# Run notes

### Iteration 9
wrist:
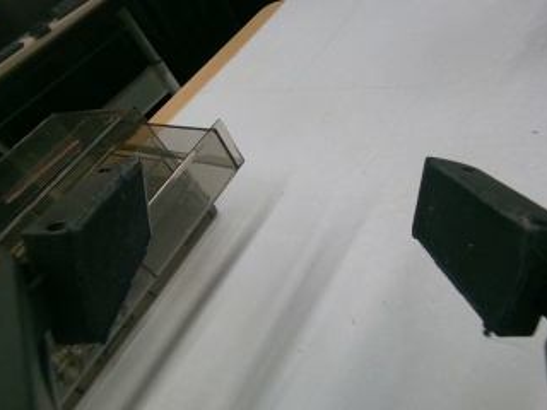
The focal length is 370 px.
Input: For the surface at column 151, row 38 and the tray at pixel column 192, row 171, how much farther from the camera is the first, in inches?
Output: 72.1 inches.

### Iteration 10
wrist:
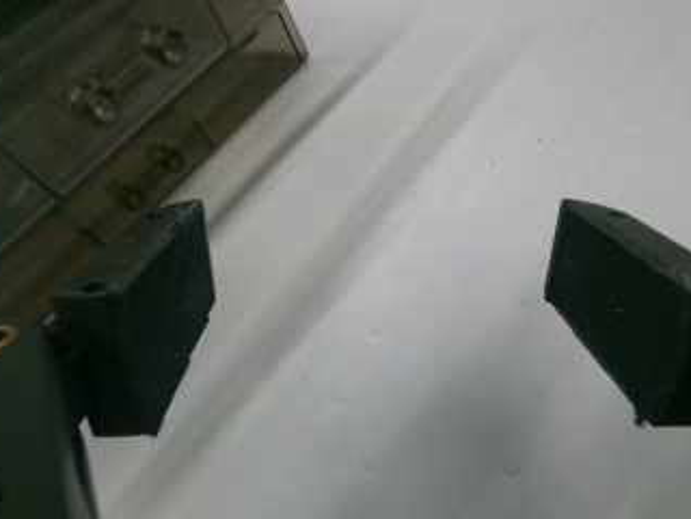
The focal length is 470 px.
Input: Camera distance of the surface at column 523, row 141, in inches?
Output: 6.9 inches.

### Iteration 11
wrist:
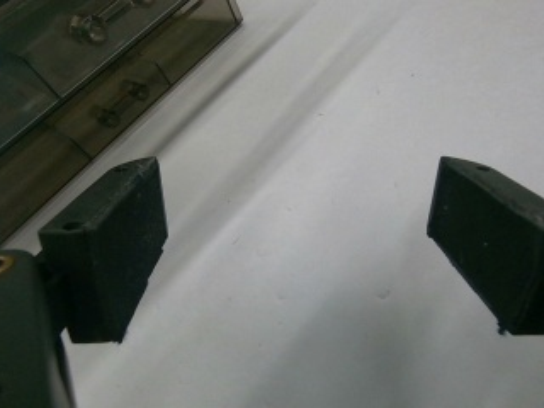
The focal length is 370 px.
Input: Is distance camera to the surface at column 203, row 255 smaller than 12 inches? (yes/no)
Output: Yes.
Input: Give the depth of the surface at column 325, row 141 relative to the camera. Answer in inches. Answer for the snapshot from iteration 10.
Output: 8.6 inches.
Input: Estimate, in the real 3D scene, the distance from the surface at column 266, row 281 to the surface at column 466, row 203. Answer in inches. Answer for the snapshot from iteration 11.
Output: 3.1 inches.
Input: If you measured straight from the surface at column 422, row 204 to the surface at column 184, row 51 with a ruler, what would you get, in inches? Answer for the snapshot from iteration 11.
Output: 7.5 inches.
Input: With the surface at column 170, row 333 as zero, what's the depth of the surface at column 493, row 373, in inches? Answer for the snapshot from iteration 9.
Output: -3.2 inches.
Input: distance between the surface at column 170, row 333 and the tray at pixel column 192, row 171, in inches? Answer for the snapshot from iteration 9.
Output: 4.6 inches.
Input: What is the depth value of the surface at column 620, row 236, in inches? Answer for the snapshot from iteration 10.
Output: 3.3 inches.
